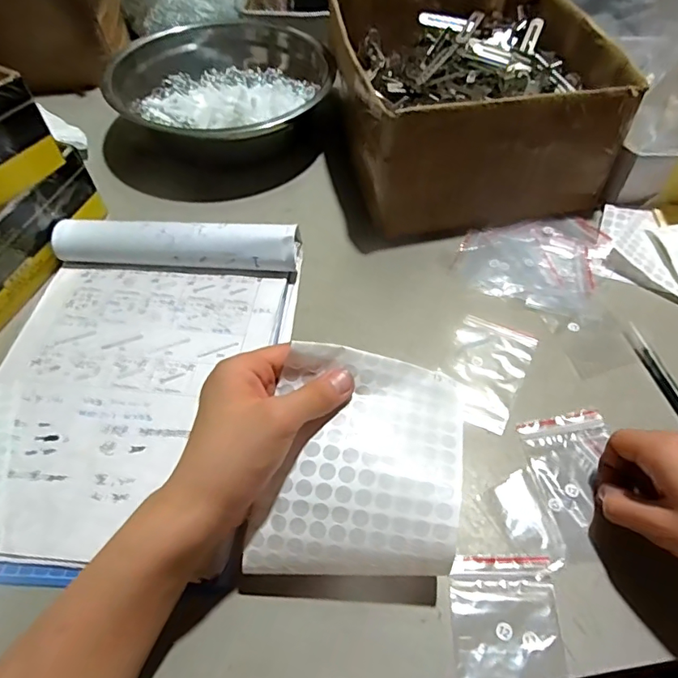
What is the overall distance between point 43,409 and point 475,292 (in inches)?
14.78

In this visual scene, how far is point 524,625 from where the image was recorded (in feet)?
0.941

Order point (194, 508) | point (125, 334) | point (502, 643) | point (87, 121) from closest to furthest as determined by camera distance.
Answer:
1. point (194, 508)
2. point (502, 643)
3. point (125, 334)
4. point (87, 121)

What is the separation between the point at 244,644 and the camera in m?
0.290

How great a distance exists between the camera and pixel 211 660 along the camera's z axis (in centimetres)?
28.5

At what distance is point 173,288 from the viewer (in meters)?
0.468

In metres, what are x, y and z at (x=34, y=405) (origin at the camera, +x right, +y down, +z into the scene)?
(-0.231, 0.053, 0.398)

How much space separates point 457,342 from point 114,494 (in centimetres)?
29.4

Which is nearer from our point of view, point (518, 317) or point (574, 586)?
point (574, 586)

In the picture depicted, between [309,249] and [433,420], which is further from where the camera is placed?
[309,249]

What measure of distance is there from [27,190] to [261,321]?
0.720 feet

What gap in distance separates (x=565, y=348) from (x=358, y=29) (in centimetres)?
47.6

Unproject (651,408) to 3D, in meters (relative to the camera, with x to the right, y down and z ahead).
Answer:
(0.257, 0.057, 0.385)

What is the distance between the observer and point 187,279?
0.474 meters

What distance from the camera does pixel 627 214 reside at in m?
0.510

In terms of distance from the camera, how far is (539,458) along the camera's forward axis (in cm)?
36.0

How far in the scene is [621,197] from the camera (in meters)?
0.515

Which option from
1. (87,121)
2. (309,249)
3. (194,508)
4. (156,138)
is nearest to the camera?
(194,508)

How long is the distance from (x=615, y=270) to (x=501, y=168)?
14.9 cm

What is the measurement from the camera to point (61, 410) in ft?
1.301

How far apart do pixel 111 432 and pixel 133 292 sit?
14.0cm

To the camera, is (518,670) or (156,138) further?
(156,138)

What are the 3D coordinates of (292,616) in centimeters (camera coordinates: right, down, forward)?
(-2.8, 17.4, 29.9)
